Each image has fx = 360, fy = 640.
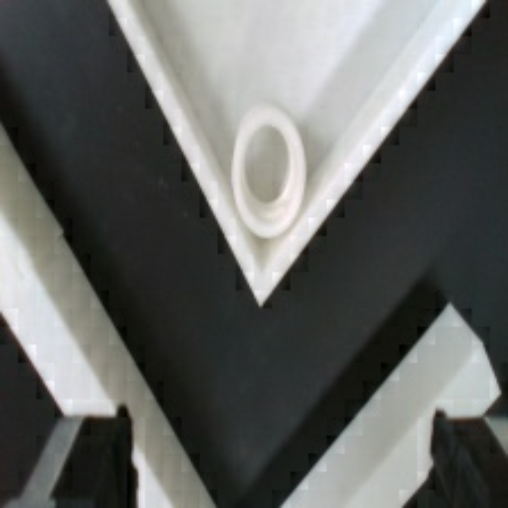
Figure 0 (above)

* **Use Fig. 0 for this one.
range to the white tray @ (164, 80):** 0.146 m
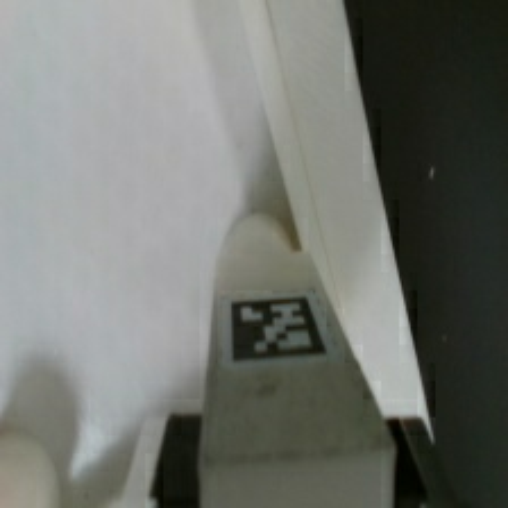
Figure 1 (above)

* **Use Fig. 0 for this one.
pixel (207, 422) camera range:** 0.206 m
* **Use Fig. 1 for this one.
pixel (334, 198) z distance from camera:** 0.115 m
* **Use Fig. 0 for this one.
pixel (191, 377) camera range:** 0.201 m
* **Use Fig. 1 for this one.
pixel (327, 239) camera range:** 0.117 m
